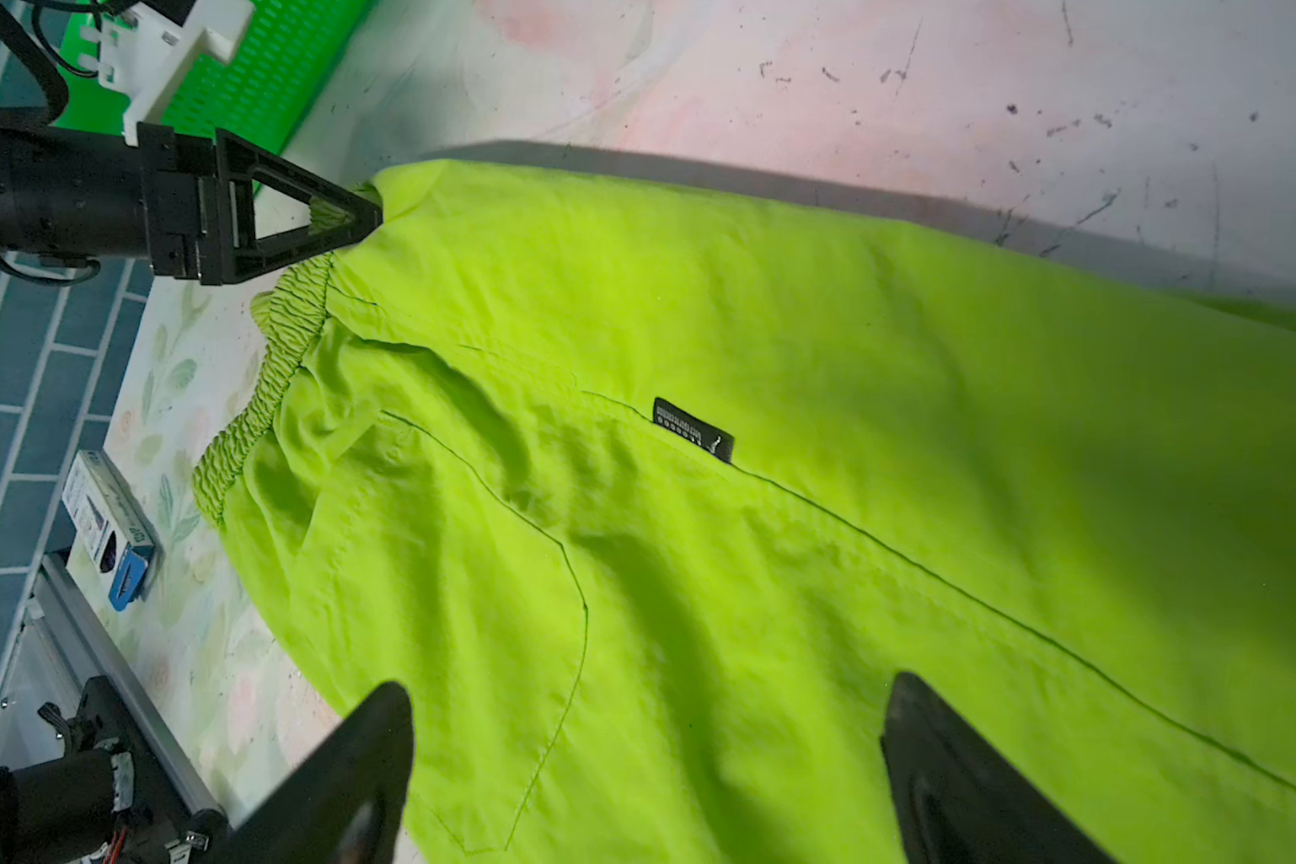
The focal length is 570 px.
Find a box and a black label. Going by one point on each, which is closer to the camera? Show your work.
Box: pixel (110, 524), depth ≈ 48.0 cm
Black label: pixel (694, 430), depth ≈ 21.7 cm
Depths: 21.7 < 48.0
Answer: black label
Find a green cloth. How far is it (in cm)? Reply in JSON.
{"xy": [1071, 493], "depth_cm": 15.6}
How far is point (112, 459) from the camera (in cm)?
54.5
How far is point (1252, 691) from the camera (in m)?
0.134
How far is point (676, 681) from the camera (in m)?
0.204
